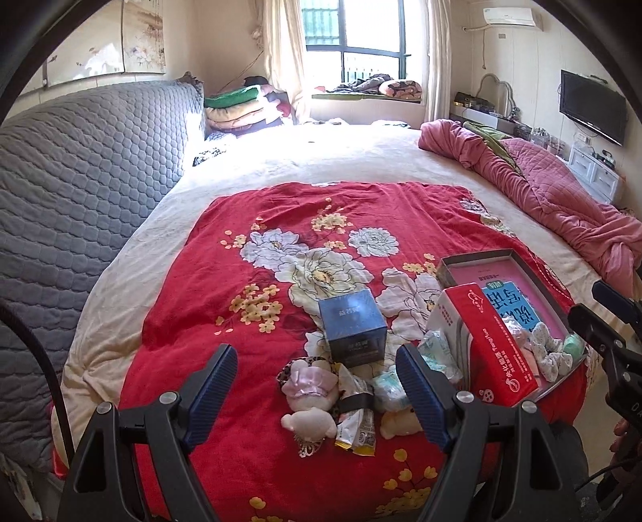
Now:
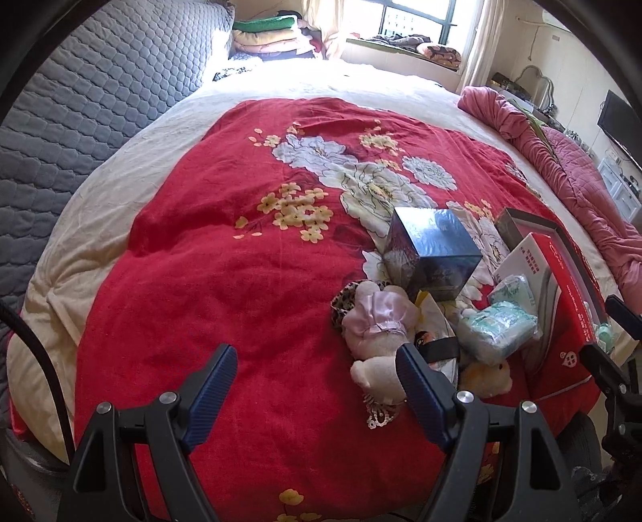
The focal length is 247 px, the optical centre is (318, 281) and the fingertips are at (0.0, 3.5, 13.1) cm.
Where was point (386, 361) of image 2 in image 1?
[303, 414]
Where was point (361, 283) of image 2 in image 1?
[296, 361]
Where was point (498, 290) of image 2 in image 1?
[422, 345]
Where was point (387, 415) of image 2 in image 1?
[313, 448]
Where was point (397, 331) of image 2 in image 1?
[313, 394]
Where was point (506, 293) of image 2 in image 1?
[426, 347]
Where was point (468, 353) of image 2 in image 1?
[380, 403]
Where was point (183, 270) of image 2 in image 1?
[182, 360]
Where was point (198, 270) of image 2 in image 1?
[192, 360]
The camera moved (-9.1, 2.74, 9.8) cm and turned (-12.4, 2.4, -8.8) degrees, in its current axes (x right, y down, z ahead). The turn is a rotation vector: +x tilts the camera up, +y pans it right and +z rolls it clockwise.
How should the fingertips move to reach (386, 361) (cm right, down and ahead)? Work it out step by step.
Match in image 1: (303, 414)
Lens distortion: too large to triangulate
Depth by eye ≈ 16.2 cm
Right of the camera ≈ 4.8 cm
Down from the camera ≈ 5.7 cm
From the fingertips = (right, down, depth) − fingertips = (4.8, 5.7, 16.2) − (0.0, 3.5, 13.1) = (4.8, 2.2, 3.1) cm
If I closed now, would that point be between the fingertips? no
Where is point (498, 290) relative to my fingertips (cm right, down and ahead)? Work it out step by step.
Match in image 1: (422, 345)
Lens distortion: too large to triangulate
Depth by eye ≈ 23.0 cm
Right of the camera ≈ 20.9 cm
Down from the camera ≈ 1.1 cm
From the fingertips = (right, down, depth) − fingertips = (20.9, 1.1, 23.0) − (0.0, 3.5, 13.1) = (20.9, -2.4, 9.9) cm
If I closed now, would that point be between the fingertips? no
